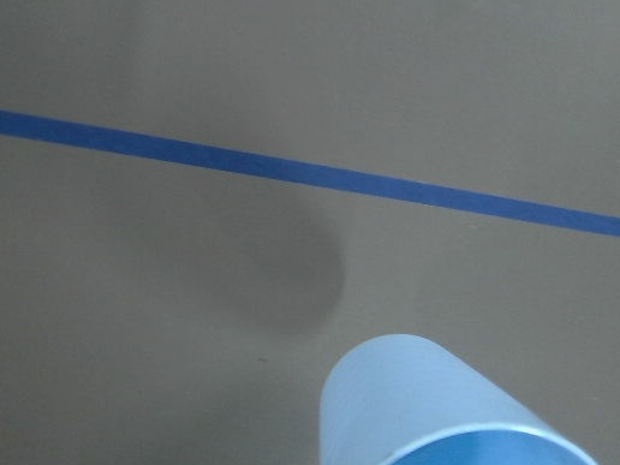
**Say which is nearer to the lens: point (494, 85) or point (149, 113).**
Point (149, 113)

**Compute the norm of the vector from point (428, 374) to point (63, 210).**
16.7 centimetres

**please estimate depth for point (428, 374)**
18.1 centimetres

